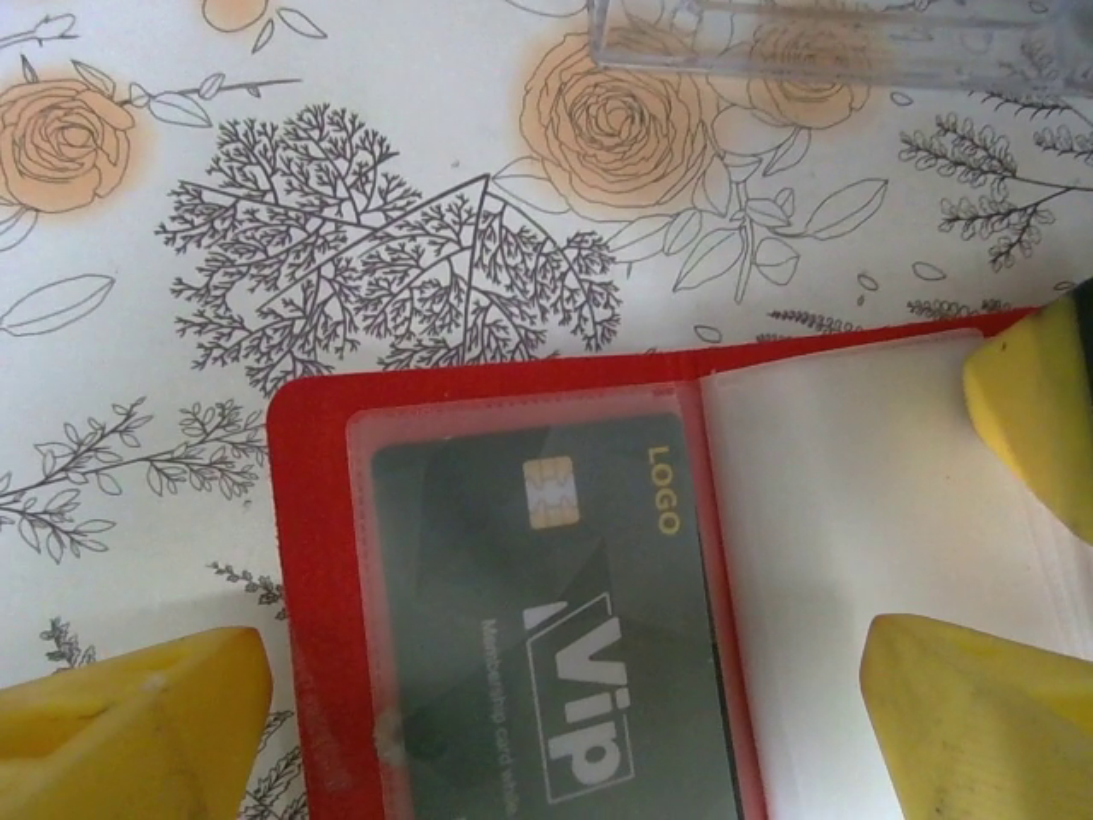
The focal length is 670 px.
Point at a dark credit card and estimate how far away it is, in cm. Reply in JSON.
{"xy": [559, 673], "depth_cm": 10.5}
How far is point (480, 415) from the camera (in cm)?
10.9
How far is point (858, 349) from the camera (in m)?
0.121
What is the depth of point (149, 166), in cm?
12.4
